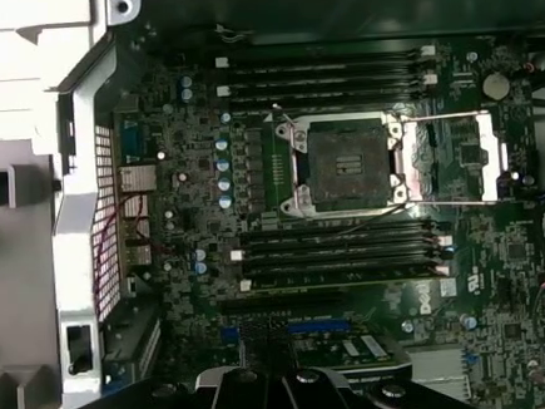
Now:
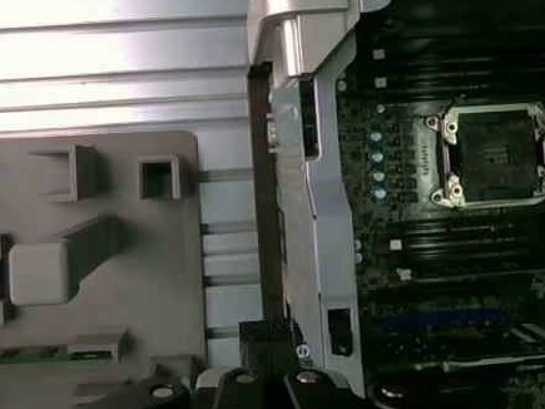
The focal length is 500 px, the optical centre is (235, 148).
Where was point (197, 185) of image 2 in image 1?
[50, 193]
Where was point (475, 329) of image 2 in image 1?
[311, 341]
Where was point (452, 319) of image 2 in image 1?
[296, 330]
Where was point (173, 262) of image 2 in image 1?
[25, 271]
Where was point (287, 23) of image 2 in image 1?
[39, 37]
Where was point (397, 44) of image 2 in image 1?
[246, 51]
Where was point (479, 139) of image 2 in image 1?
[330, 148]
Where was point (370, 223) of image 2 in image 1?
[218, 233]
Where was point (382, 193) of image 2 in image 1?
[227, 203]
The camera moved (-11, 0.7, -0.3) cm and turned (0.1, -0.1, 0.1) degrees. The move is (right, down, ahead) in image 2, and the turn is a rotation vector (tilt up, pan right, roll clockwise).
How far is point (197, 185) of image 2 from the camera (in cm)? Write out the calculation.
Match in image 1: (50, 193)
Lens distortion: small
Without the rotation = (50, 193) rotated by (-0.1, 0.1, -0.1) degrees = (51, 194)
Shift in x = 51 - 197 = -146 px
Pixels from centre = 51 - 235 = -184 px
Depth = (focal length · move right - pixels from centre · move ahead) / shift = (500 · (-11) - (-184) · (-0.3)) / (-146) = (-5500 - 55.2) / (-146) = -5555.2 / (-146) = 38.0 cm
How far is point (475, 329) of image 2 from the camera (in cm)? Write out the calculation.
Match in image 1: (311, 341)
Lens distortion: small
Without the rotation = (311, 341) rotated by (-0.1, 0.1, -0.1) degrees = (312, 342)
Shift in x = 312 - 475 = -163 px
Pixels from centre = 312 - 235 = 77 px
Depth = (focal length · move right - pixels from centre · move ahead) / shift = (500 · (-11) - 77 · (-0.3)) / (-163) = (-5500 - (-23.1)) / (-163) = -5476.9 / (-163) = 33.6 cm
